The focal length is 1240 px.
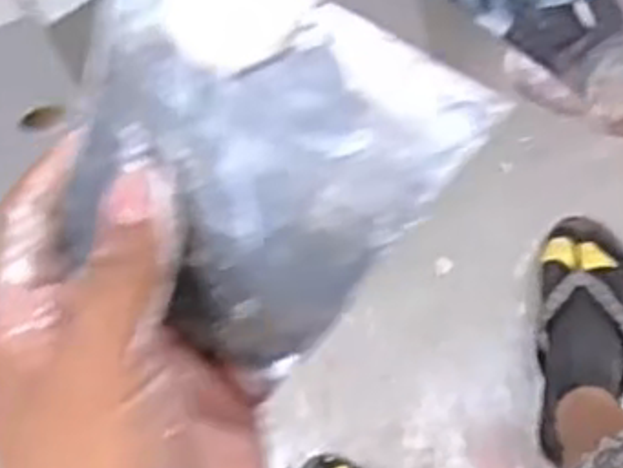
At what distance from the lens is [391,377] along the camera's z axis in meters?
1.344

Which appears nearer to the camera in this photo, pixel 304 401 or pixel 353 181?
pixel 353 181

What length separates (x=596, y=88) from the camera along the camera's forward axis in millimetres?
321

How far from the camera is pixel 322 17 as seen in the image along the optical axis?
317 millimetres

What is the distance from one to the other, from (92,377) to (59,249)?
5.4 cm

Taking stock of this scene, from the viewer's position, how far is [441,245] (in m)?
1.376

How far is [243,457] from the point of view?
0.346 metres

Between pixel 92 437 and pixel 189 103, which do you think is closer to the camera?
pixel 92 437

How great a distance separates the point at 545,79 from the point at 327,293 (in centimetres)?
8.0

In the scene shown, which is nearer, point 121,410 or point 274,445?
point 121,410

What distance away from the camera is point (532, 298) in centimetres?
135.2

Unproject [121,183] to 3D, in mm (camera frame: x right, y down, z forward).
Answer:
(-52, -14, 339)

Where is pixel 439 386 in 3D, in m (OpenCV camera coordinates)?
(0.141, 0.169, 1.373)

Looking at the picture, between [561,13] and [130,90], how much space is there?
115 mm

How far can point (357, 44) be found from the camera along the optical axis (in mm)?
316

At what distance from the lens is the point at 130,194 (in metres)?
0.337

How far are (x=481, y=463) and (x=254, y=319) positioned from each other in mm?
1060

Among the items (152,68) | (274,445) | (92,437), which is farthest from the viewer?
(274,445)

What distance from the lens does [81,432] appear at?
303 mm

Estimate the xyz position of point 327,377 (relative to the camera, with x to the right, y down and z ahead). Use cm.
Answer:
(1.7, 15.3, 132.4)

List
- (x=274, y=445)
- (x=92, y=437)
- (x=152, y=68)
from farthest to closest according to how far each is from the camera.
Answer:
(x=274, y=445) → (x=152, y=68) → (x=92, y=437)

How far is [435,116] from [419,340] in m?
1.085

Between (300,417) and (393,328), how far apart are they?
0.149 m
